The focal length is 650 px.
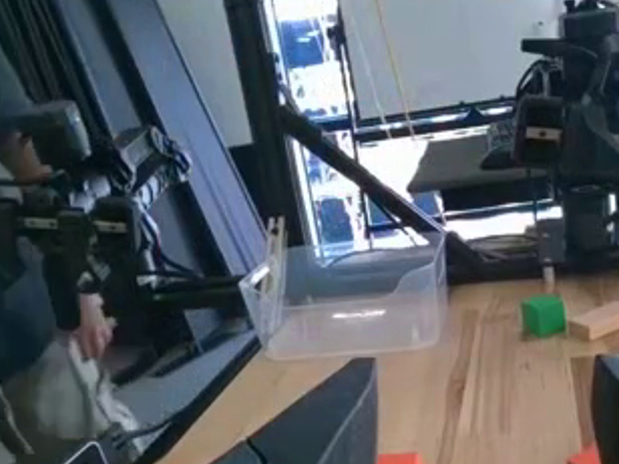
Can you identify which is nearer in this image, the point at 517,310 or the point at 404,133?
the point at 517,310

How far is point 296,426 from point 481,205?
111.4 centimetres

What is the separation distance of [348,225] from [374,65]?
260.9cm

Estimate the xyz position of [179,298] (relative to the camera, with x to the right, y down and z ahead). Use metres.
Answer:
(-0.164, 0.088, 0.902)

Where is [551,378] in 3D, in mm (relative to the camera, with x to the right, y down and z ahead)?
(197, 120, 506)

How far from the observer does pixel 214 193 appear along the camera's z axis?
10.695ft

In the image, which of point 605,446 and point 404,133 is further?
point 404,133

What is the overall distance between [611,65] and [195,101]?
297.5 centimetres

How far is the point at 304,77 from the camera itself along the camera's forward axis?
3.51 metres

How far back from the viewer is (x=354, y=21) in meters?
3.28

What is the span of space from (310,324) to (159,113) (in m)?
2.57

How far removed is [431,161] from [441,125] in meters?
2.05

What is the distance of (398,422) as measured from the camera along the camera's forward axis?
49.3cm

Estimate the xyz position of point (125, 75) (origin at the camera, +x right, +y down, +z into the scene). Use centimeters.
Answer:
(-73.7, -64.3, 293.3)

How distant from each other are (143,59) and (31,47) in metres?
0.46

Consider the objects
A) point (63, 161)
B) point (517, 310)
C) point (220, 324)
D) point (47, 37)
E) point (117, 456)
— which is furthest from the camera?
point (47, 37)

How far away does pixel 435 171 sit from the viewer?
4.078 feet

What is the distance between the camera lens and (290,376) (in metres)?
0.62

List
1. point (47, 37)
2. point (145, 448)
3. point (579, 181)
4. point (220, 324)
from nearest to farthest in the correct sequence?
point (145, 448), point (579, 181), point (220, 324), point (47, 37)

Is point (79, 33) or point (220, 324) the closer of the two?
point (220, 324)

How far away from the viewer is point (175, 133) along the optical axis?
3123mm

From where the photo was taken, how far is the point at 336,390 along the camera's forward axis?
0.299 feet

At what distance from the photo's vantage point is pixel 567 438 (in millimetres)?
420
